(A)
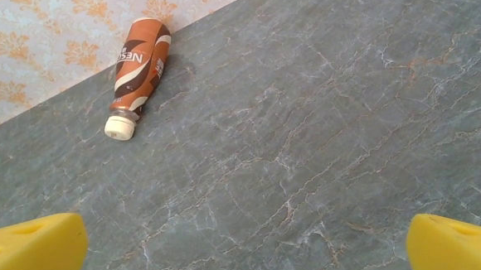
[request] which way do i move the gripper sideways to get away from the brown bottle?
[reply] right
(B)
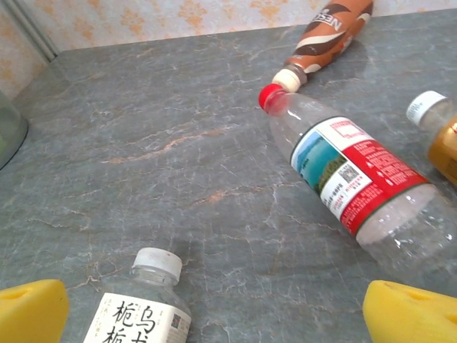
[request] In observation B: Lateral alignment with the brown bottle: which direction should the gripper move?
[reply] right
